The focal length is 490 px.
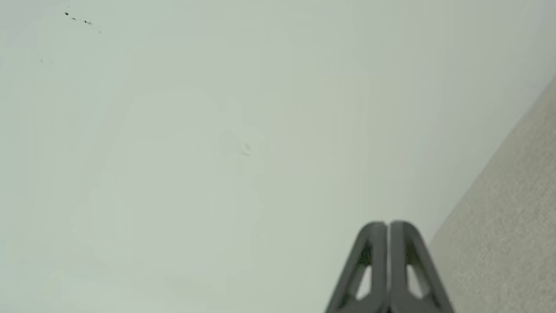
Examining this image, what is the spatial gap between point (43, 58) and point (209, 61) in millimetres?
245

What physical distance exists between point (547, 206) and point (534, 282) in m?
0.06

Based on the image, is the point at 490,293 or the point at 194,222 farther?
the point at 194,222

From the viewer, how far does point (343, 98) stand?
0.66 metres

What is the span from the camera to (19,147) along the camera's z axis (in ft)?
2.85

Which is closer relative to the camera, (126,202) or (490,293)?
(490,293)

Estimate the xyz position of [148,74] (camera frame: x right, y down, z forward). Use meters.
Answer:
(-0.171, -0.110, 0.730)

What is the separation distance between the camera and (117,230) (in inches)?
35.83

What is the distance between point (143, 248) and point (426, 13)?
2.072 ft

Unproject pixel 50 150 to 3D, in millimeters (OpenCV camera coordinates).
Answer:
(-350, -7, 853)

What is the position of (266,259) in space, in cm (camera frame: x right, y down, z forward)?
(-1.9, 17.8, 85.4)

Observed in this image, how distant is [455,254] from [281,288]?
0.51 metres

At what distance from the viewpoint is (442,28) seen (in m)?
0.58

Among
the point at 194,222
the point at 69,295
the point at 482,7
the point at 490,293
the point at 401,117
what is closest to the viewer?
the point at 490,293

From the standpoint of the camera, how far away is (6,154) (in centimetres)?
88.4

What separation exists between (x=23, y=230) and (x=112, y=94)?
0.38 meters

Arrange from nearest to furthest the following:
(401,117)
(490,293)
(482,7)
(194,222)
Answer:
(490,293) → (482,7) → (401,117) → (194,222)

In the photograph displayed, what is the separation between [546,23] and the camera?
0.54 metres

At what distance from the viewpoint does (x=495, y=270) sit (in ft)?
1.07

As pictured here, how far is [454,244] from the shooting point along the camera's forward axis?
0.43 meters

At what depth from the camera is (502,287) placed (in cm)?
30.5

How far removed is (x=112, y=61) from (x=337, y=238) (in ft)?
1.35

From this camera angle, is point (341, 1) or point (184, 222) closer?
point (341, 1)
